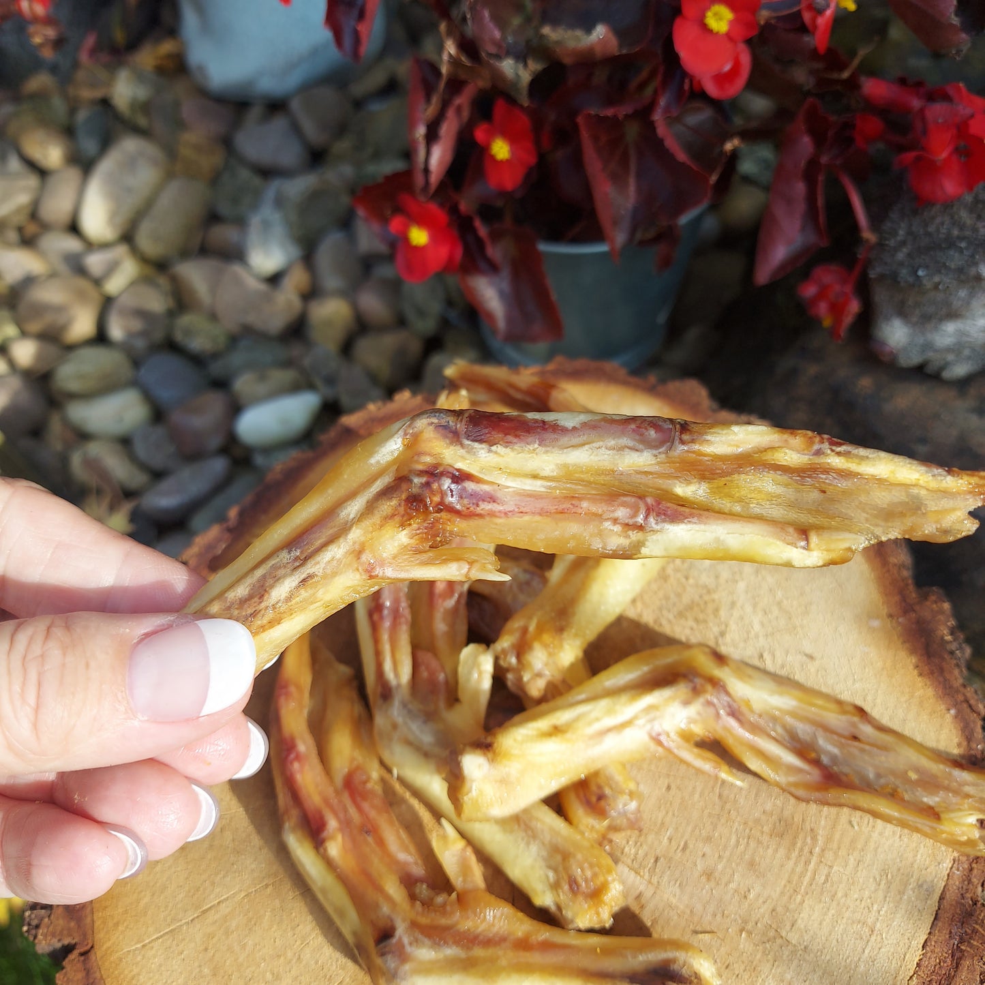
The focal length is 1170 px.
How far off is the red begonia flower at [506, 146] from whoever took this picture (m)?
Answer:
about 0.364 m
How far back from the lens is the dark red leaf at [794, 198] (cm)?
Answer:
about 37.0 cm
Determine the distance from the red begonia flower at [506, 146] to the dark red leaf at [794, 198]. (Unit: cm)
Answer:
about 9.3 cm
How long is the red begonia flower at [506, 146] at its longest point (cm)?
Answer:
about 2.8 cm
